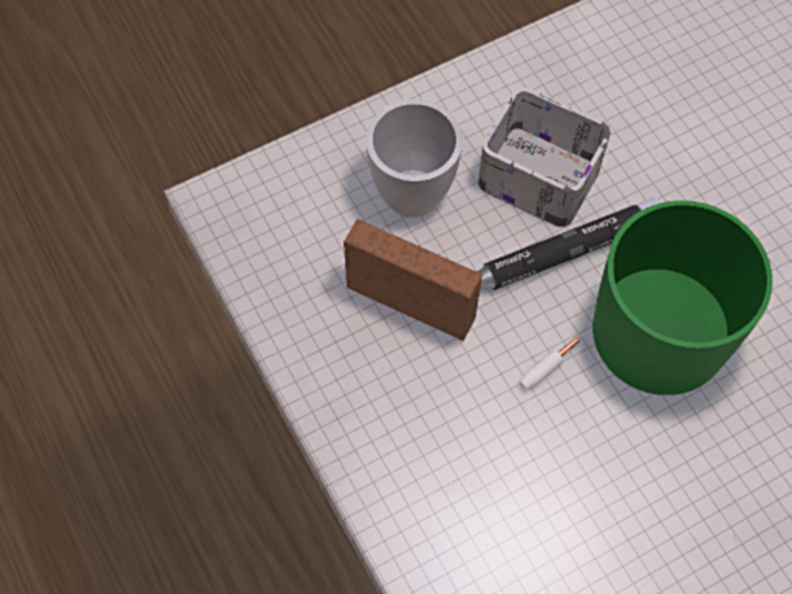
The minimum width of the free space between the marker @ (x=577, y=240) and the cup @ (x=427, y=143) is 50 mm.
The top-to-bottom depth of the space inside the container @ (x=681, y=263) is 78 mm.
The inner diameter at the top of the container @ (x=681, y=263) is 88 mm.
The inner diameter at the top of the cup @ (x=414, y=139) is 52 mm.
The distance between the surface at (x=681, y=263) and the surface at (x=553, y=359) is 105 mm.
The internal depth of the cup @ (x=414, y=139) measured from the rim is 63 mm.
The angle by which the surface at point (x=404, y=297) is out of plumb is 0°.
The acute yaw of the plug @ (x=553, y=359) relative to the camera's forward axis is 48°.
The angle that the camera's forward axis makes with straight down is 25°.
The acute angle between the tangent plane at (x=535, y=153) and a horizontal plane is 0°.
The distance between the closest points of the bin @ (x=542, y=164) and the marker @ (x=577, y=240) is 8 mm.
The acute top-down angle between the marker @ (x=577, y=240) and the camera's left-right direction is 24°.
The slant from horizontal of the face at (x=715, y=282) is 86°.
